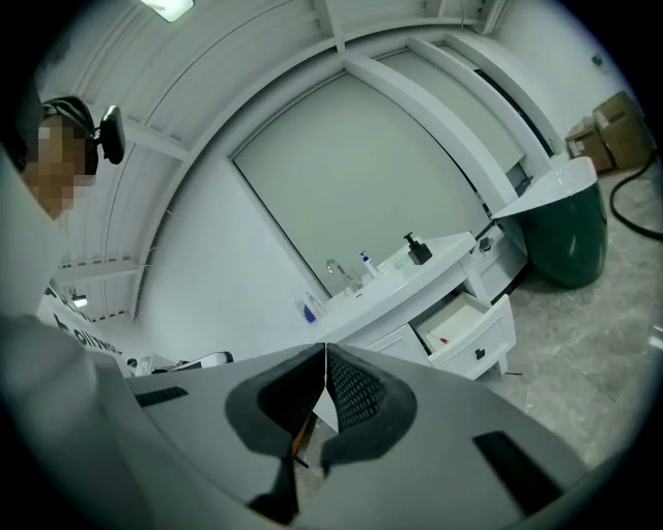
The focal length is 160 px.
Report the depth value at the drawer at 468,329. 31.6 cm
Can you measure the drawer at 468,329 to the spot at pixel 423,165? 123.4 cm
What's the range from the camera to the spot at pixel 241,218? 112.7 cm
From the camera's viewpoint, is the spot at pixel 423,165 closer in than the spot at pixel 258,193? yes
which is deeper the spot at pixel 205,345 or the spot at pixel 425,162 the spot at pixel 205,345
how far between the spot at pixel 344,226 and the spot at pixel 258,193 83.2 cm
Where along the depth axis is the spot at pixel 344,226, counting from the camera? 116.0 cm
Please verify whether the lens is less than 80 cm from the spot at pixel 228,237. no
